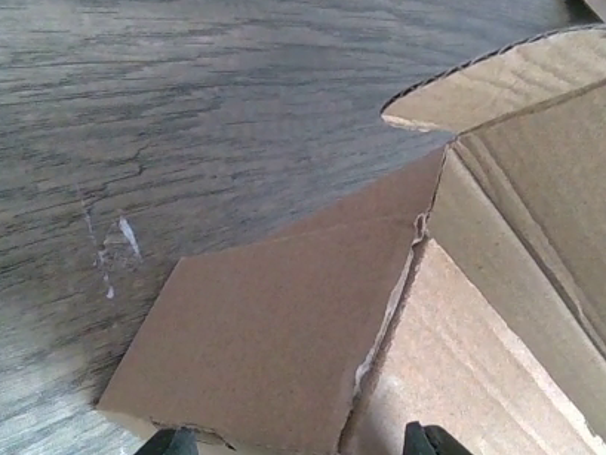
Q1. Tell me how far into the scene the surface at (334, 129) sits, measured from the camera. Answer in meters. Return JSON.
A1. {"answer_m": 0.235}

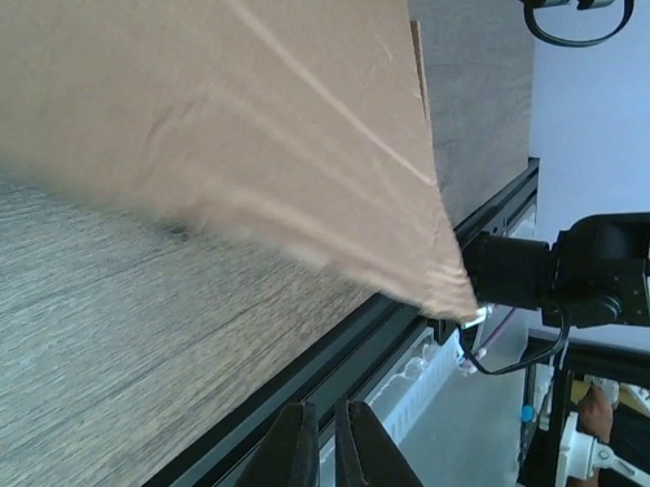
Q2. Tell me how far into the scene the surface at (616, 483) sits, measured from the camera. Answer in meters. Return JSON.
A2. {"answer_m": 1.258}

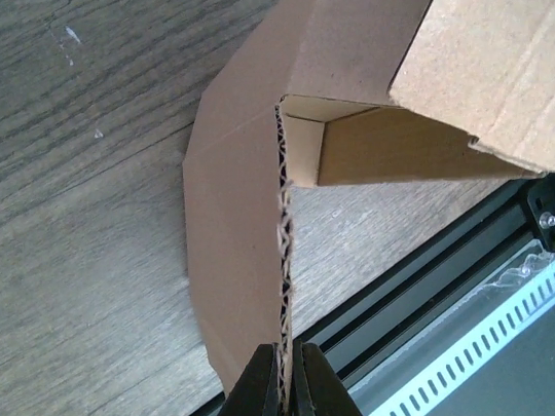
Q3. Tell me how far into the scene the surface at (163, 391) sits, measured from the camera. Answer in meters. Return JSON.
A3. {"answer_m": 0.286}

